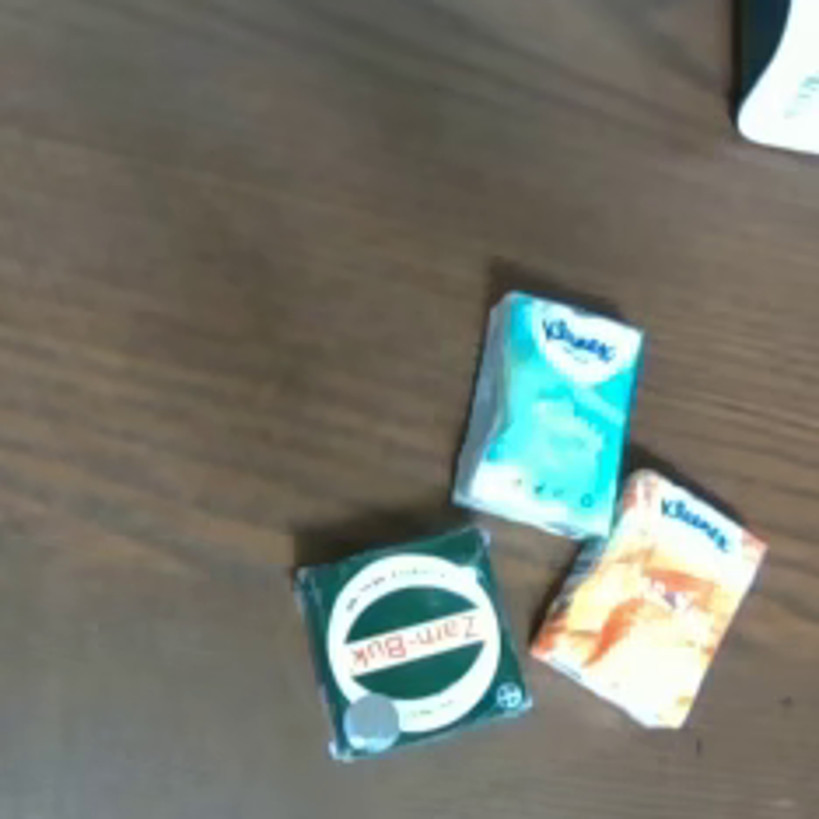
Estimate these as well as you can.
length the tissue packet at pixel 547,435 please 7.6 cm.
